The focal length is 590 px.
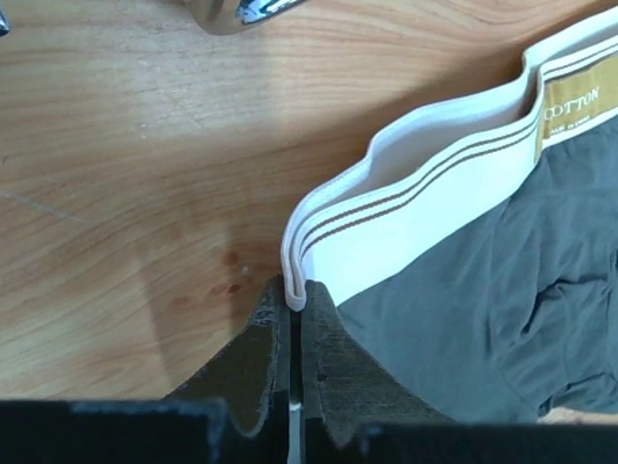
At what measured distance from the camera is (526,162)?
19.2 centimetres

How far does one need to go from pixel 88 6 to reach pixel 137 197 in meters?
0.047

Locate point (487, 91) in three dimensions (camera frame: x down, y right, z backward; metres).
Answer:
(-0.043, 0.055, -0.180)

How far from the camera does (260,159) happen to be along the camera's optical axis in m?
0.162

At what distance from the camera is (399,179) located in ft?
0.543

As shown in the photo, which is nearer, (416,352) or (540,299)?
(416,352)

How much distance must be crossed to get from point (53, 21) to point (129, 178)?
40 mm

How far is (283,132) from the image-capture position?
0.533 ft

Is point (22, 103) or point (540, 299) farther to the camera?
point (540, 299)

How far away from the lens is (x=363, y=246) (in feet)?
0.543

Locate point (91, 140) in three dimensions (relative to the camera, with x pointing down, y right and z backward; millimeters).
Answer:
(-21, -51, -136)

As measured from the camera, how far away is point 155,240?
15.7 centimetres

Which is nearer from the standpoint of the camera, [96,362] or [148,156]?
[148,156]

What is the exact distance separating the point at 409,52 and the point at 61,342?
128 mm

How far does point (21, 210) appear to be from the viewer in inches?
5.31

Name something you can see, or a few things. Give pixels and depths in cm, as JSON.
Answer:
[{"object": "underwear", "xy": [584, 234], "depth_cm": 24.6}]

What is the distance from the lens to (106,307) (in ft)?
0.523

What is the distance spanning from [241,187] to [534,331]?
162mm
